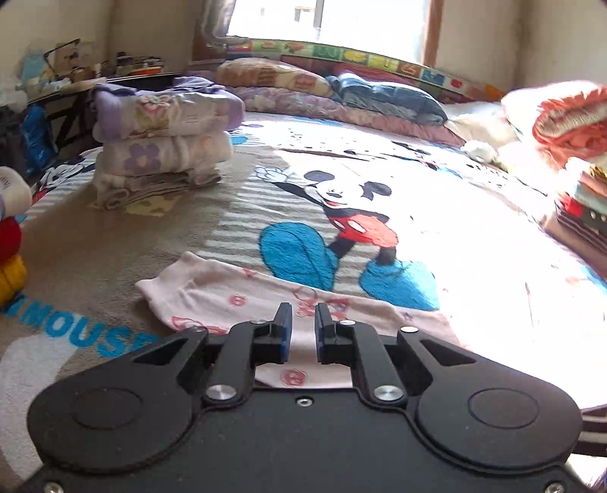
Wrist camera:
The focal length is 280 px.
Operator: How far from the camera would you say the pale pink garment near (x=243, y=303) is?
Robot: approx. 22.2 cm
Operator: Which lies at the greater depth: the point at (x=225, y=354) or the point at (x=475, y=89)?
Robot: the point at (x=475, y=89)
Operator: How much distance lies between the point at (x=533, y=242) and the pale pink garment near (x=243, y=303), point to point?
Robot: approx. 52.8 cm
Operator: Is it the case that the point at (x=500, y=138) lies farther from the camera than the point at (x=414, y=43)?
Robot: no
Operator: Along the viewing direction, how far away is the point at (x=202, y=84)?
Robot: approx. 42.2 cm
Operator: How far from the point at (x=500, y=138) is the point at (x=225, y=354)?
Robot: approx. 146.8 cm
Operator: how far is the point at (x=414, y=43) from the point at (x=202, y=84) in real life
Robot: approx. 167.4 cm
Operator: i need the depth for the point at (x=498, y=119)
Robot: approx. 105.6 cm
